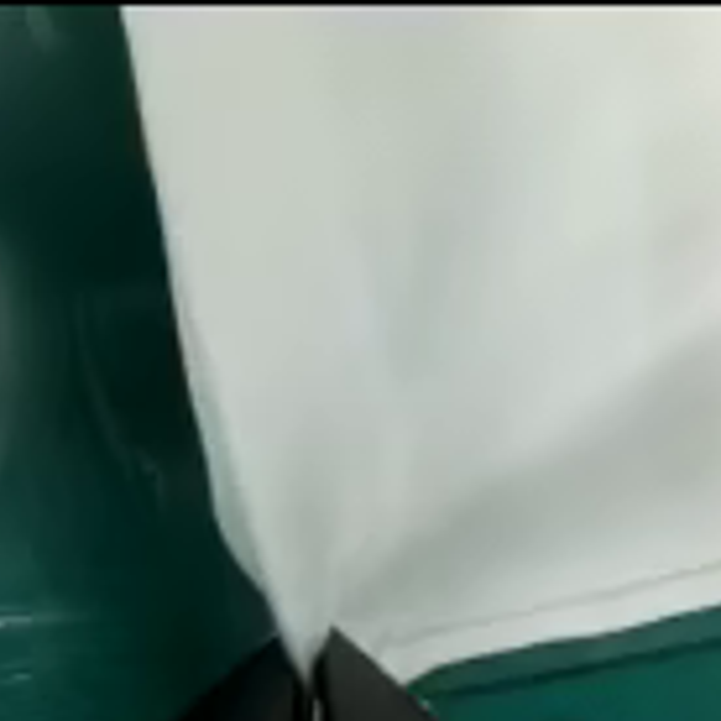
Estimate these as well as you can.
Question: Tell me: the spot at (530, 300) or the spot at (75, 65), which is nearer the camera? Answer in a sentence.
Answer: Between the spot at (530, 300) and the spot at (75, 65), the one more in the foreground is the spot at (75, 65).

